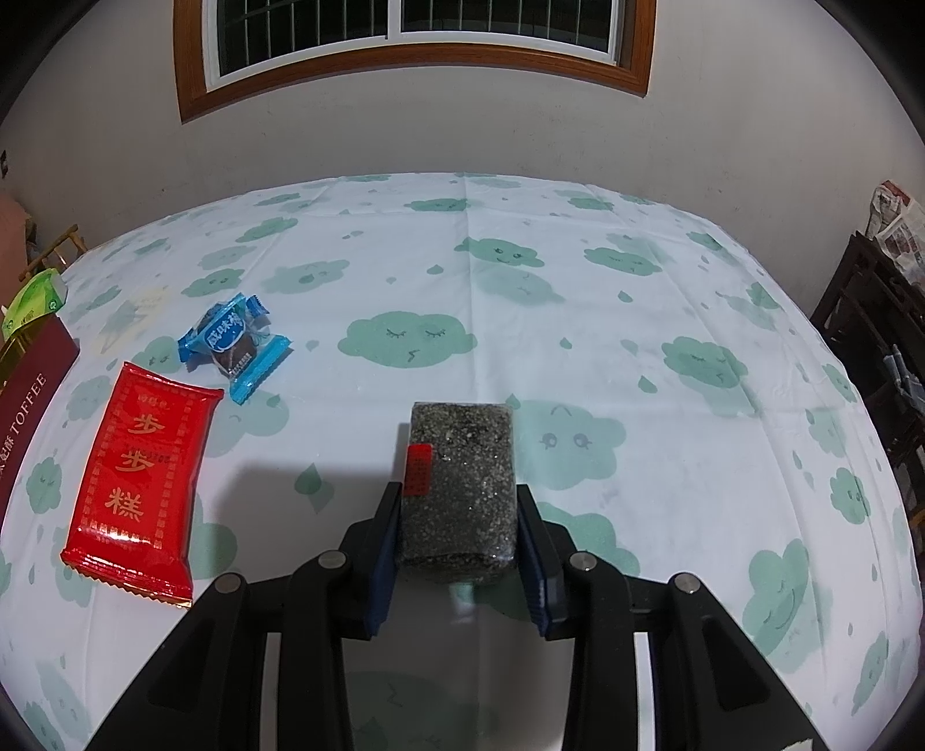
### Fingers open to 0.6 inches. Is the dark speckled packet narrow enough for them?
No.

### Relative to the blue wrapper at pixel (242, 348), how far left/right, up/down and forward/back is the dark speckled packet at pixel (461, 528), using the camera's directions?
4 inches right, 2 inches down, 2 inches back.

